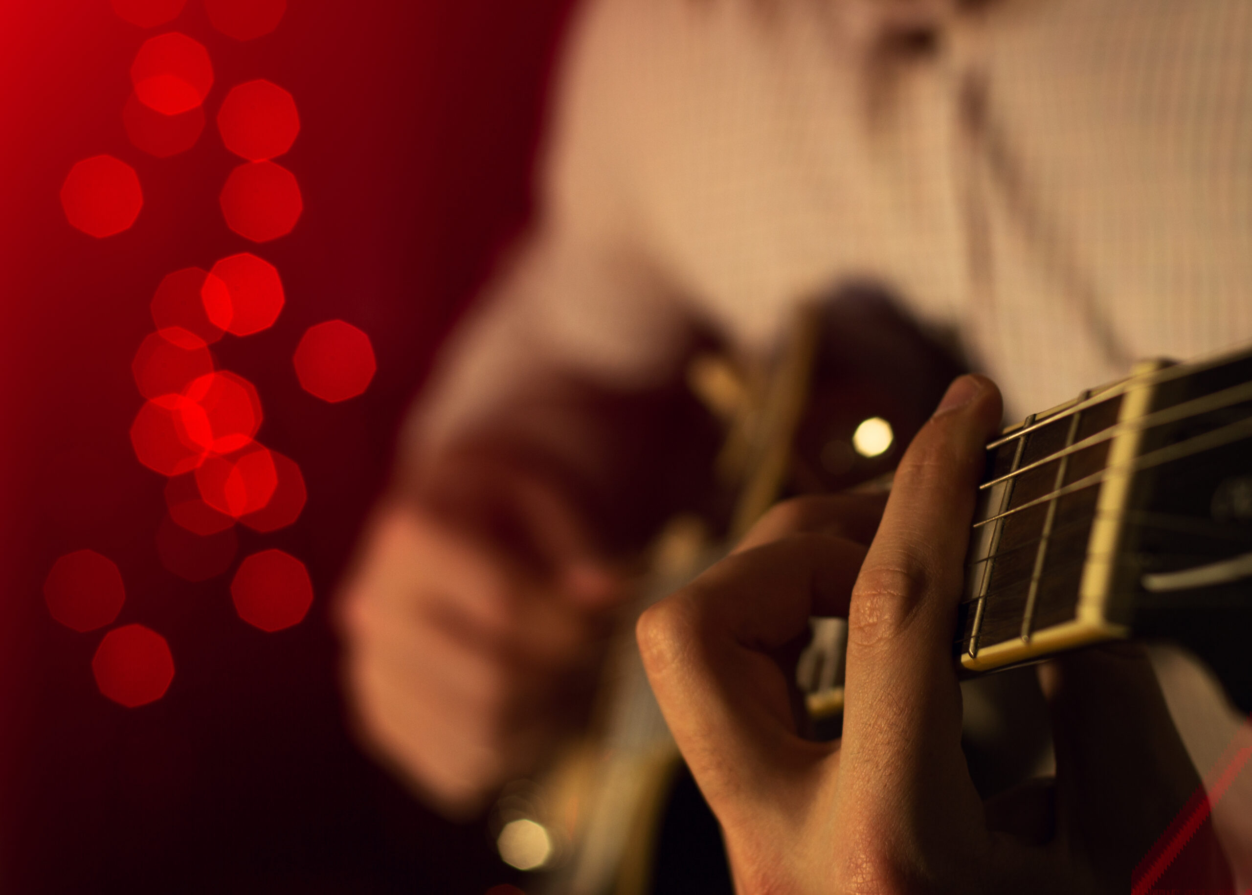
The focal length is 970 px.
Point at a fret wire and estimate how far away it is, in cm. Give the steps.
Position in the image: (1047, 533)
Endpoints: (1022, 638), (1084, 396)
Span in the image = √((1084 - 1022)² + (638 - 396)²) = 250 px
Actual span ≈ 4.2 cm
Depth = focal length × actual span / span in the image = 970 × 4.2 / 250 = 16.3 cm
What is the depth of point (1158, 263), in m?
0.218
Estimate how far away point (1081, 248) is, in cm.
23.0
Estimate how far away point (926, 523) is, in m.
0.175
